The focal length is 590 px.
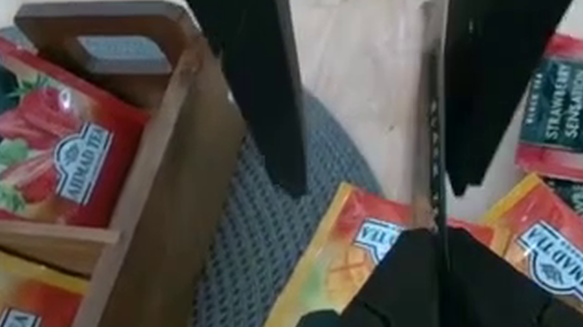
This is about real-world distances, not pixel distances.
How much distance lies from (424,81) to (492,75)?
5.96 inches

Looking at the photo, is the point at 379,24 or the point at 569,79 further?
the point at 379,24

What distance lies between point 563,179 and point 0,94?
203 millimetres

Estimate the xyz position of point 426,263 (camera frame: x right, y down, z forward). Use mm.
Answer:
(20, 15, 86)

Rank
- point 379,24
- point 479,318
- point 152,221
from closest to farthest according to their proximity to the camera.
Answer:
point 479,318 < point 152,221 < point 379,24

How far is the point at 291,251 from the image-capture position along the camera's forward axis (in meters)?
0.22

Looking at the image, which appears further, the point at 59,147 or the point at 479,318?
the point at 59,147

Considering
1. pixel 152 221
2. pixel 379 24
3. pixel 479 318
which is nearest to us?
pixel 479 318

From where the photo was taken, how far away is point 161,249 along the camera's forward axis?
20.2cm

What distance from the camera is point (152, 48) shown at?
0.768 feet

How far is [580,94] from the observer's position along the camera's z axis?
0.688 feet

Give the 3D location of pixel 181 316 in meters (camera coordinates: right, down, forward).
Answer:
(-0.037, 0.053, 0.215)

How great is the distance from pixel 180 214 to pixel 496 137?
0.437 feet

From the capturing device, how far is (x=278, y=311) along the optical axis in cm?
20.2

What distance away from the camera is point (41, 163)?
227 mm

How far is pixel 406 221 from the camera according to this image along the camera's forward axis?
207 millimetres

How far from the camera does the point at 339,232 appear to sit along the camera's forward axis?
0.21 meters

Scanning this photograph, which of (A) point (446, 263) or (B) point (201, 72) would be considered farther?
(B) point (201, 72)

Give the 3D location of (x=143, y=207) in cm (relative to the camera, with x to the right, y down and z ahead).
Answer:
(-4.5, 1.3, 19.1)

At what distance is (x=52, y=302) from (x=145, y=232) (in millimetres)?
51

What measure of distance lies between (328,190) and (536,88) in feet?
0.30

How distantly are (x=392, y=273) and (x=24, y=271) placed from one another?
169 millimetres

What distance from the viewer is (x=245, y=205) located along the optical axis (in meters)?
0.24
